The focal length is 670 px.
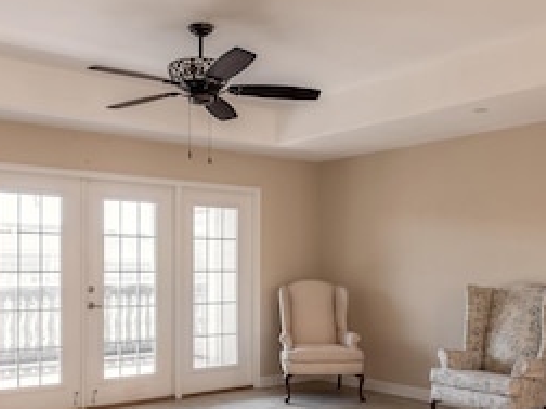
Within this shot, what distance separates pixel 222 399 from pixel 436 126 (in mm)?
3176

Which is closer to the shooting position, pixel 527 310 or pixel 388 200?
pixel 527 310

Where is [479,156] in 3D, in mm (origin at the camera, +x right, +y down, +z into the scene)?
(1825, -402, 6143)

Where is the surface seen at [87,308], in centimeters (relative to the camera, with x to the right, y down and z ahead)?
(-164, 93, 576)

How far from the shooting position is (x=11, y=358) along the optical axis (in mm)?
5314

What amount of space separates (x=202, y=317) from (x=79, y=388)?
1450mm

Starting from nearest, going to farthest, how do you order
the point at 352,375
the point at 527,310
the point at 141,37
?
the point at 141,37 → the point at 527,310 → the point at 352,375

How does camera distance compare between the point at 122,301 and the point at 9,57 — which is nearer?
the point at 9,57

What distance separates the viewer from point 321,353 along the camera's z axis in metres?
6.31

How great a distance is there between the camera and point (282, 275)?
23.7ft

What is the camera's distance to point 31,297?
5453mm

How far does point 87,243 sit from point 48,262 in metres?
0.39

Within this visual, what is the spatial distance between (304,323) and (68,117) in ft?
10.1

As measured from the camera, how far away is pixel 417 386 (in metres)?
6.45

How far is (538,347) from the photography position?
5.28 metres

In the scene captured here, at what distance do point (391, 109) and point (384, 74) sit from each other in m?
0.28

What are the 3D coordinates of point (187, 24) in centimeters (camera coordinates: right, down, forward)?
(-55, -111, 428)

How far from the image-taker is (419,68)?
538 cm

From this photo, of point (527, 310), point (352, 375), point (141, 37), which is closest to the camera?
point (141, 37)

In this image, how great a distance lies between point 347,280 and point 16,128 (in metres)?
3.72

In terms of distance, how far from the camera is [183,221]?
6498 mm

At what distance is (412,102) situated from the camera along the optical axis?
17.8 feet

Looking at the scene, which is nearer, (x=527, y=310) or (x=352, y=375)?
(x=527, y=310)
